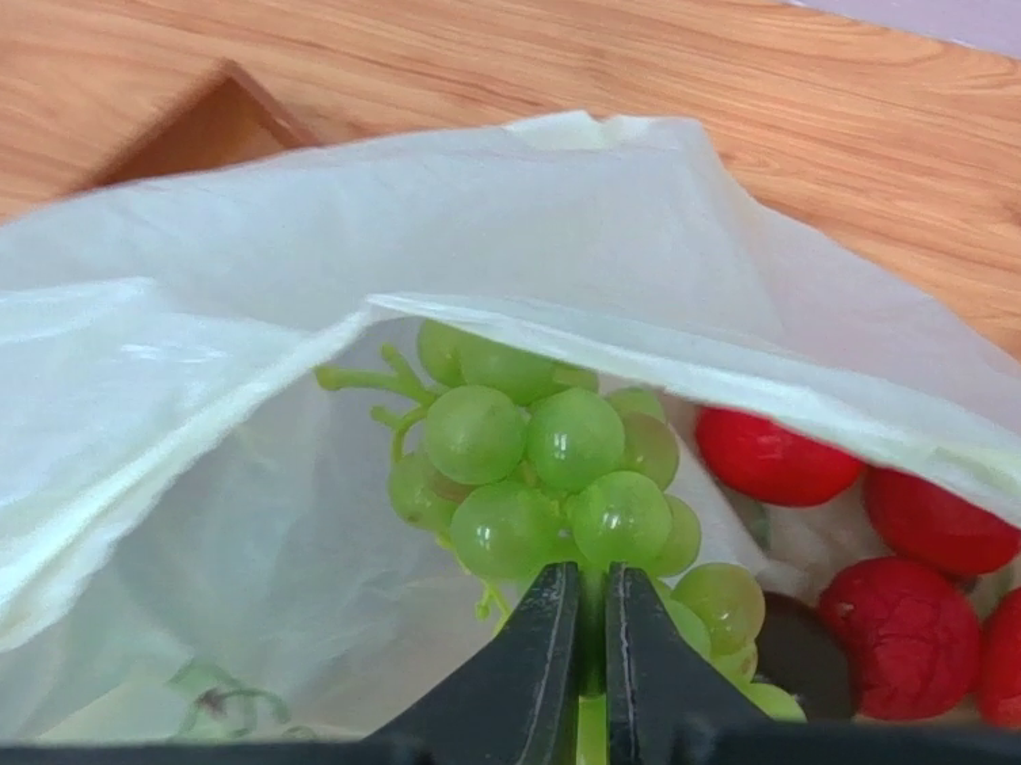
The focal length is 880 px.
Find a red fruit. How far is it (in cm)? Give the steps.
Location: (777, 465)
Endpoints: (694, 431), (839, 492)
Apparent size = √((839 − 694)² + (492 − 431)²) = 157 px
Actual size ≈ 6.5 cm
Distance from the camera = focal length × actual size ÷ apparent size = 880 × 6.5 ÷ 157 = 36.4 cm
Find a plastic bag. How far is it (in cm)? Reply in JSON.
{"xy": [72, 544], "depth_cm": 11.5}
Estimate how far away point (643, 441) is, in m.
0.16
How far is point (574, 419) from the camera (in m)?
0.15
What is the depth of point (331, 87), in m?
0.46
